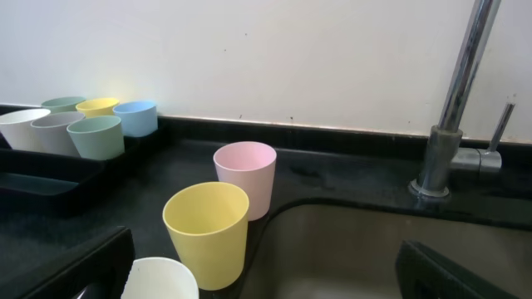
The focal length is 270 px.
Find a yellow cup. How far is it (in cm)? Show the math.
Position in the image: (205, 211)
Edge pixels: (196, 185), (235, 280)
Size in pixels = √((235 − 196)² + (280 − 185)²) = 103 px
Real size ≈ 9.9 cm
Depth = focal length × real size / size in pixels = 270 × 9.9 / 103 = 26.0 cm
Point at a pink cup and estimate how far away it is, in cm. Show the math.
Position in the image: (244, 159)
Edge pixels: (218, 176), (272, 183)
Size in pixels = √((272 − 218)² + (183 − 176)²) = 54 px
Real size ≈ 6.6 cm
Depth = focal length × real size / size in pixels = 270 × 6.6 / 54 = 33.0 cm
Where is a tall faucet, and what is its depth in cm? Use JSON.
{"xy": [445, 156], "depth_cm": 35.8}
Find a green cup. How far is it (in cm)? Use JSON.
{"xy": [95, 132], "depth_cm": 40.4}
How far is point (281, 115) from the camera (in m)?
0.511
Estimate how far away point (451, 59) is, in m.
0.408
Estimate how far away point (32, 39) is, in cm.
57.3
